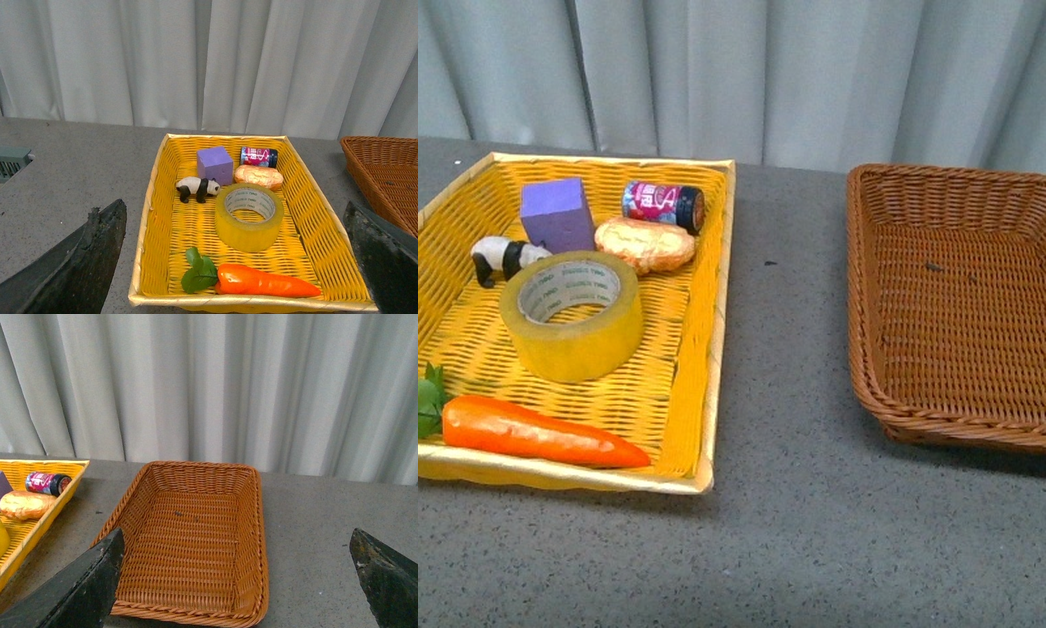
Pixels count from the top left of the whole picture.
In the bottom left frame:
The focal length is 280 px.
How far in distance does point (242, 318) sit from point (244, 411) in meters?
0.20

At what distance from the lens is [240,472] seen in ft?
1.92

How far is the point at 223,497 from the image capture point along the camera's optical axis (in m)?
0.58

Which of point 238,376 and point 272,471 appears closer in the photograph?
point 238,376

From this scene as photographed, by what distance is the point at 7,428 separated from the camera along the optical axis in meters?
0.72

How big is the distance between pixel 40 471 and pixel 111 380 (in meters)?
0.26

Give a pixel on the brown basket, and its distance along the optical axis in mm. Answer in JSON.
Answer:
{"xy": [253, 580], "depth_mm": 352}

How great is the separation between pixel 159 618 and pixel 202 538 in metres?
0.18

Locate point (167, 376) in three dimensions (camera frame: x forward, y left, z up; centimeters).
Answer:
(60.5, 9.1, 20.8)

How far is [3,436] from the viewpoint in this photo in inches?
29.70

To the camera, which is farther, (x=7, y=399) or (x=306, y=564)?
(x=7, y=399)

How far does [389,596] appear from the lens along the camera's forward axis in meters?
0.08

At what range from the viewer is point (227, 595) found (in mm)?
378

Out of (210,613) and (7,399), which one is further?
(7,399)

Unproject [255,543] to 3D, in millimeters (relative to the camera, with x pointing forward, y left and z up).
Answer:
(399, -67, -106)

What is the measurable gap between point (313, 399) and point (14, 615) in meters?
0.67

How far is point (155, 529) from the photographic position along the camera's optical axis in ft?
1.62

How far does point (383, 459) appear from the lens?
25.89 inches
